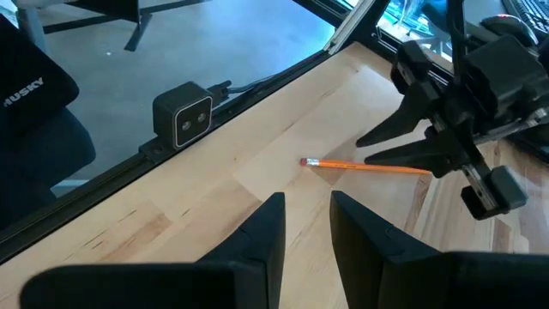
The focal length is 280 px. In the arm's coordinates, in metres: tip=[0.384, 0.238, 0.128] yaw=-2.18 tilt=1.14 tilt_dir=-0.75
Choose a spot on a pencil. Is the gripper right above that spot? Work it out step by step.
Pencil: pixel (307, 162)
Going straight down, the gripper lands at: (242, 302)
Gap right in the image ~ 0.056 m
Gap up in the image ~ 0.142 m
Image right, in the arm's axes = (cos(yaw), sin(yaw)) = (cos(-2.18), sin(-2.18)) = (-0.572, -0.820)
Image up, in the arm's axes = (-sin(yaw), cos(yaw)) = (0.820, -0.572)
Move = gap right * image right + gap up * image up = 0.056 * (-0.572, -0.820) + 0.142 * (0.820, -0.572) = (0.084, -0.127) m
Goal = tip + move = (0.384, 0.238) + (0.084, -0.127) = (0.468, 0.111) m
Distance to move = sqrt(0.084**2 + (-0.127)**2) = 0.152 m
Lined up (within 0.02 m)? 0.152 >= 0.02, so no
